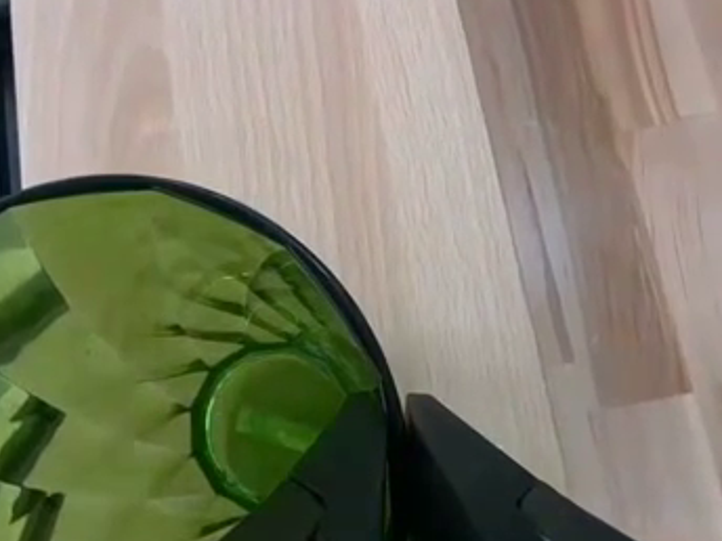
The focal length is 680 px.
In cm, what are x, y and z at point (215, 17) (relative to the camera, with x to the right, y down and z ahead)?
(-6.2, -10.8, 29.4)

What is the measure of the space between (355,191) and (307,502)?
0.682 ft

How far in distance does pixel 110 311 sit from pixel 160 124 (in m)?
0.17

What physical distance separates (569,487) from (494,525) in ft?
0.78

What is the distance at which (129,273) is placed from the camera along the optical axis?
0.13 metres

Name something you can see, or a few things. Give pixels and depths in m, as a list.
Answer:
- tumbler (103, 409): 0.134 m

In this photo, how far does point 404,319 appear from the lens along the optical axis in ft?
0.84

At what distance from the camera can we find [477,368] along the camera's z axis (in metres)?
0.25

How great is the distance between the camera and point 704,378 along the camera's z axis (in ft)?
0.93

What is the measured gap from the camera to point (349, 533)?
0.204 ft

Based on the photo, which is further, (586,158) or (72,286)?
(586,158)

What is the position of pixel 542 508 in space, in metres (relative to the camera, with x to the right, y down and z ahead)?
(0.018, 0.024, 0.067)

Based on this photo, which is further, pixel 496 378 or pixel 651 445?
pixel 651 445

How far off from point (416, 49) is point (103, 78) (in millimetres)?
133

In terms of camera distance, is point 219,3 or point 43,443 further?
point 219,3

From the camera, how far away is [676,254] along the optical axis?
29.6 centimetres

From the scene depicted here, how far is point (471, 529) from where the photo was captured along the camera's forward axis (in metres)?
0.06

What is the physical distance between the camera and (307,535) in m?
0.06
